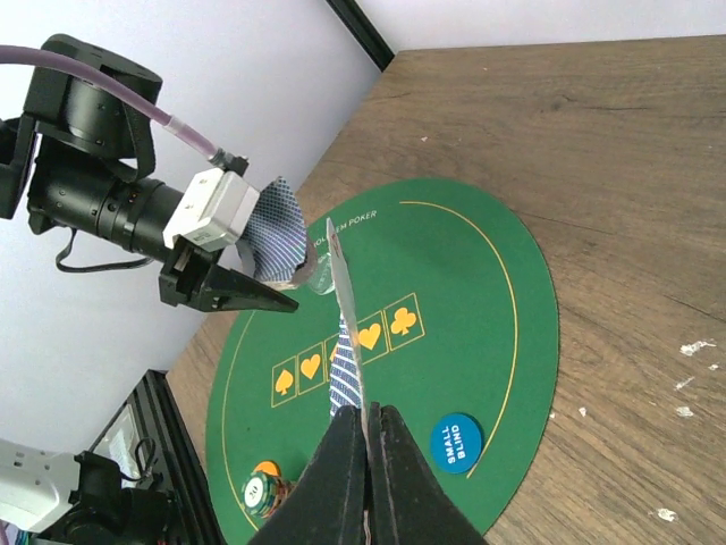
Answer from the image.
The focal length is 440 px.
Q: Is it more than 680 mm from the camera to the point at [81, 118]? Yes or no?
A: no
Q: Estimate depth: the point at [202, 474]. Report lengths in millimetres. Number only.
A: 585
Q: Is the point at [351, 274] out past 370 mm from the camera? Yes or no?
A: yes
